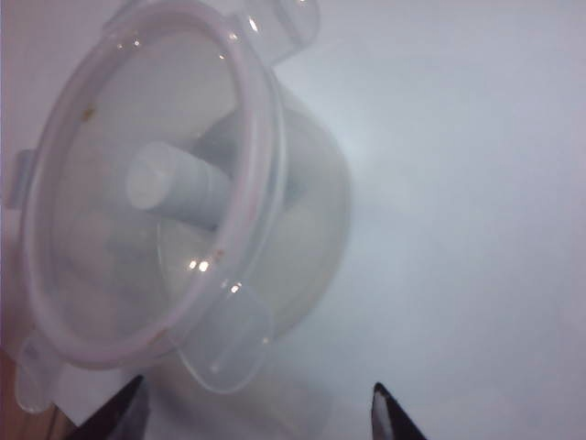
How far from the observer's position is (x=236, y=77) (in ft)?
0.48

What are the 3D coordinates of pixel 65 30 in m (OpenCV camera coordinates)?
(-0.239, -0.193, 0.428)

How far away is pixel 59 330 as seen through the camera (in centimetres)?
17.9

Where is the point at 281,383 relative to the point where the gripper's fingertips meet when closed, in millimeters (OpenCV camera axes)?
(1, 45, 112)

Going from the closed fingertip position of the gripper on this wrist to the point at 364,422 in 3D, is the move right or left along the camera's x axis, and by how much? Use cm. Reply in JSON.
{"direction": "right", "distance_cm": 3.8}

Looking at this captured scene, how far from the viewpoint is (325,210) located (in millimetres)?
215

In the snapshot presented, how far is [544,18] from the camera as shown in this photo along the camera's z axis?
0.571 feet

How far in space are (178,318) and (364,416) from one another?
9.7 centimetres

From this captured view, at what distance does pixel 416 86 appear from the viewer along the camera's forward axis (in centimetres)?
20.1

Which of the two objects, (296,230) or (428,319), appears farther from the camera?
(296,230)

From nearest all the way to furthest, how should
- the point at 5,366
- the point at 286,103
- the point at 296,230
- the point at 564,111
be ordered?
the point at 564,111, the point at 296,230, the point at 286,103, the point at 5,366

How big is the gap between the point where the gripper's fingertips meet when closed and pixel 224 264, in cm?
4.6

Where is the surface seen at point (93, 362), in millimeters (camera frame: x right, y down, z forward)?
(-77, 54, 159)

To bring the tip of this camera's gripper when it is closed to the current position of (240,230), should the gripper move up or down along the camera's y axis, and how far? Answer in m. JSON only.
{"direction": "up", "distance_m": 0.033}

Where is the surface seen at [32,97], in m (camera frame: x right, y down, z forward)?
(-0.280, -0.128, 0.441)

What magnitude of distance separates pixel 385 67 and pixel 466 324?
130 mm

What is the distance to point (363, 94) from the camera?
21.6 cm

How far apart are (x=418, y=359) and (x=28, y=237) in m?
0.20

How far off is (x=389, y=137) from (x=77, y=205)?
0.17 meters

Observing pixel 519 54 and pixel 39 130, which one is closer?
pixel 519 54

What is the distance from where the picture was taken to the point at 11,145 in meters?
0.45

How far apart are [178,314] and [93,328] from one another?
6.8 centimetres

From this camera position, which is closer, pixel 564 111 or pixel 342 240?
pixel 564 111

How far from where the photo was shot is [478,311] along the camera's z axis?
166 millimetres

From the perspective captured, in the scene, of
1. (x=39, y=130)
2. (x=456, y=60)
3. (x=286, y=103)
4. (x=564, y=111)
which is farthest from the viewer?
(x=39, y=130)

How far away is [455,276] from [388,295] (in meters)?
0.03

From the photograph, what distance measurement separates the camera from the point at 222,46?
6.09 inches
